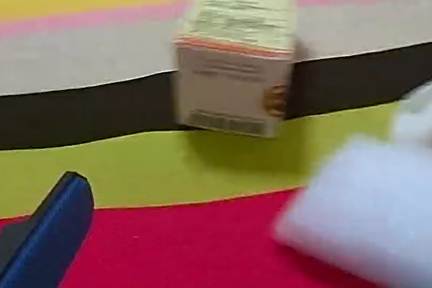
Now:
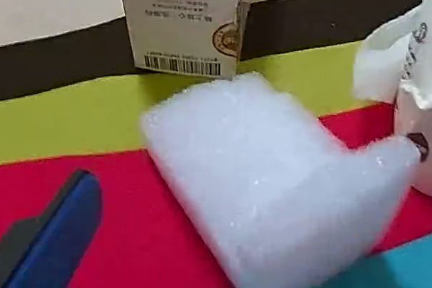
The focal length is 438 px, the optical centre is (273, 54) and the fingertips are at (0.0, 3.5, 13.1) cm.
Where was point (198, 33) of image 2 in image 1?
[248, 94]
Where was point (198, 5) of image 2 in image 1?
[251, 67]
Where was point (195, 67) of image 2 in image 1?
[240, 126]
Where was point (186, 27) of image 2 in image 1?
[236, 87]
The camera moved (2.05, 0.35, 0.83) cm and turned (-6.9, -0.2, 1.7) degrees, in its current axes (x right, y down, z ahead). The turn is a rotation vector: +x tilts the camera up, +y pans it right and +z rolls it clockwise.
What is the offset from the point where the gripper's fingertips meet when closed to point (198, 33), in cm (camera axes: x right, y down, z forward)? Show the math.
In image 1: (248, 94)
Lens distortion: small
Corrected for the turn = (248, 94) rotated by (6.9, 0.2, -1.7) degrees = (250, 42)
Disparity in x = 250 - 198 = 52 px
Pixels from centre = 250 - 273 = -23 px
Depth = (focal length × move right - pixels from centre × move ahead) / disparity = (438 × 2.05 - (-23) × 0.83) / 52 = (897.9 - (-19.09)) / 52 = 916.99 / 52 = 17.6 cm
Right of the camera = (x - centre x) × depth / focal length = (198 - 273) × 17.6 / 438 = -3.0 cm
Down from the camera = (y - centre y) × depth / focal length = (33 - 54) × 17.6 / 438 = -0.8 cm
From the fingertips = (right, down, depth) - fingertips = (-3.0, -0.8, 17.6) - (0.0, 3.5, 13.1) = (-3.0, -4.3, 4.5) cm
Between the fingers? no
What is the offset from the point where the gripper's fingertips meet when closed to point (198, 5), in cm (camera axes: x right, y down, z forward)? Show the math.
In image 1: (251, 67)
Lens distortion: small
Corrected for the turn = (251, 67) rotated by (6.9, 0.2, -1.7) degrees = (252, 15)
Disparity in x = 252 - 198 = 54 px
Pixels from centre = 252 - 273 = -21 px
Depth = (focal length × move right - pixels from centre × move ahead) / disparity = (438 × 2.05 - (-21) × 0.83) / 54 = (897.9 - (-17.43)) / 54 = 915.33 / 54 = 17.0 cm
Right of the camera = (x - centre x) × depth / focal length = (198 - 273) × 17.0 / 438 = -2.9 cm
Down from the camera = (y - centre y) × depth / focal length = (5 - 54) × 17.0 / 438 = -1.9 cm
From the fingertips = (right, down, depth) - fingertips = (-2.9, -1.9, 17.0) - (0.0, 3.5, 13.1) = (-2.9, -5.4, 3.9) cm
Between the fingers? no
